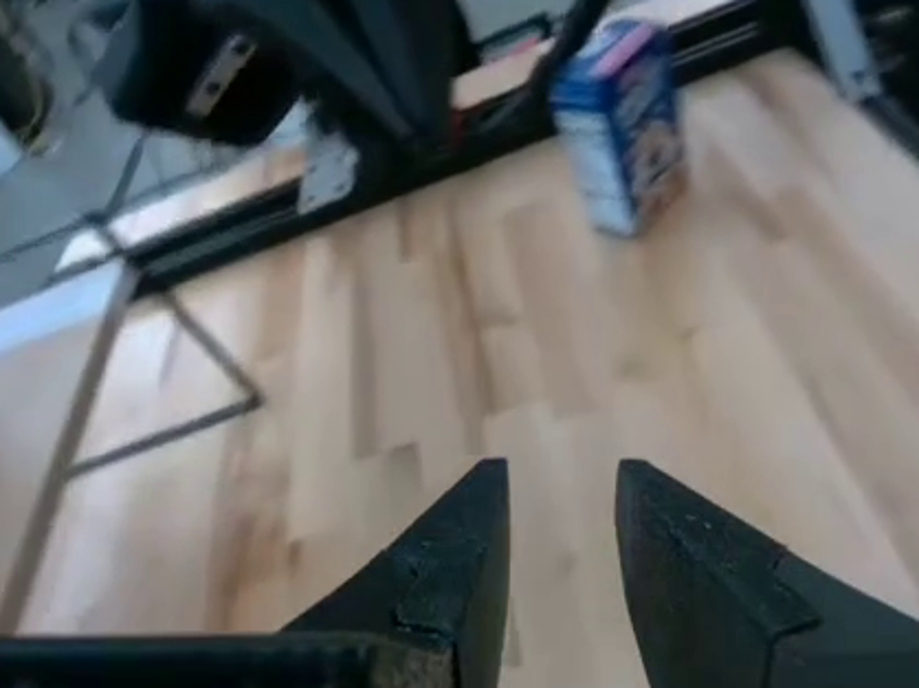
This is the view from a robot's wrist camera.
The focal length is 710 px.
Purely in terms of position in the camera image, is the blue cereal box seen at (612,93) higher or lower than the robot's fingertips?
Higher.
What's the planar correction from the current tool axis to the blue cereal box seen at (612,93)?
57 mm to the right and 63 mm up.
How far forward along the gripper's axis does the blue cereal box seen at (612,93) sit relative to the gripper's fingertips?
362 mm.
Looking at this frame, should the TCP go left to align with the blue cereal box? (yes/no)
No.
